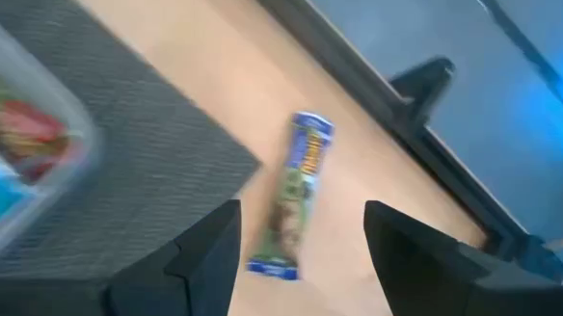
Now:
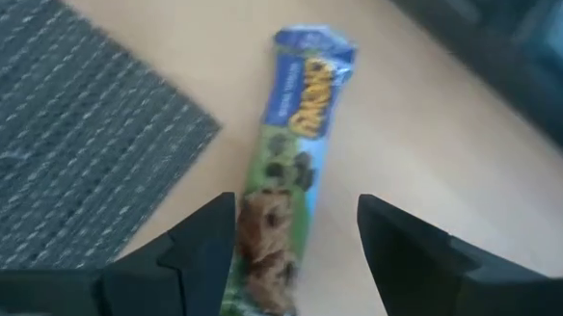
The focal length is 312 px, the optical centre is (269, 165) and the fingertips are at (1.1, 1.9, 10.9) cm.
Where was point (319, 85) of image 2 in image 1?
[314, 148]
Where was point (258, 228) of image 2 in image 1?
[281, 216]
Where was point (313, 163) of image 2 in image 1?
[311, 187]
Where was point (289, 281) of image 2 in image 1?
[296, 243]
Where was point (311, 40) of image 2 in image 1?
[311, 122]
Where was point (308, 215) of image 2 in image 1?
[307, 212]
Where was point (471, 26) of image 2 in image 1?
[391, 119]
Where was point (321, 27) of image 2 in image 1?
[316, 115]
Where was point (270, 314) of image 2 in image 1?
[287, 259]
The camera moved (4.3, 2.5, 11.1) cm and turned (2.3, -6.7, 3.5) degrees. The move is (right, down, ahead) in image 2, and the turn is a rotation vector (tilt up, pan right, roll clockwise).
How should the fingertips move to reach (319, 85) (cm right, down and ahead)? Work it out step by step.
Same point in image 1: (314, 148)
Lens distortion: small
With the camera's turn undone = (314, 148) rotated by (-2.3, 6.7, -3.5) degrees = (351, 156)
Disparity in y = 156 - 85 = 71 px
Pixels from centre = 156 - 165 = -9 px
Depth = (focal length * move down - pixels from centre * move ahead) / disparity = (312 * 2.5 - (-9) * 11.1) / 71 = (780 - (-99.9)) / 71 = 879.9 / 71 = 12.4 cm
Right of the camera = (x - centre x) * depth / focal length = (319 - 269) * 12.4 / 312 = 2.0 cm
Down from the camera = (y - centre y) * depth / focal length = (85 - 165) * 12.4 / 312 = -3.2 cm
From the fingertips = (right, down, depth) - fingertips = (2.0, -3.2, 12.4) - (1.1, 1.9, 10.9) = (0.9, -5.1, 1.5) cm
Would the fingertips close on that exact spot? no
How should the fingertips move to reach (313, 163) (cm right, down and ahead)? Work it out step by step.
Same point in image 1: (311, 187)
Lens distortion: small
With the camera's turn undone = (311, 187) rotated by (-2.3, 6.7, -3.5) degrees = (351, 196)
Disparity in x = 351 - 313 = 38 px
Pixels from centre = 351 - 269 = 82 px
Depth = (focal length * move right - pixels from centre * move ahead) / disparity = (312 * 4.3 - 82 * 11.1) / 38 = (1341.6 - 910.2) / 38 = 431.4 / 38 = 11.4 cm
Right of the camera = (x - centre x) * depth / focal length = (313 - 269) * 11.4 / 312 = 1.6 cm
Down from the camera = (y - centre y) * depth / focal length = (163 - 165) * 11.4 / 312 = -0.1 cm
From the fingertips = (right, down, depth) - fingertips = (1.6, -0.1, 11.4) - (1.1, 1.9, 10.9) = (0.5, -2.0, 0.5) cm
Would the fingertips close on that exact spot? maybe
